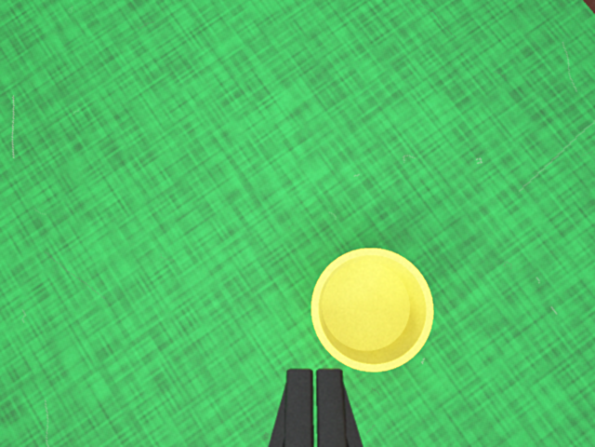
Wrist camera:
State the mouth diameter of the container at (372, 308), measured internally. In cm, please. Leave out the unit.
4
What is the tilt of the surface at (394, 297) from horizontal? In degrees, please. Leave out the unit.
0
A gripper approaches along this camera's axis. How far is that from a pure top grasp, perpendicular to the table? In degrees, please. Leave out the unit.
8
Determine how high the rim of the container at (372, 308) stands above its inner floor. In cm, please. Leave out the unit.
2
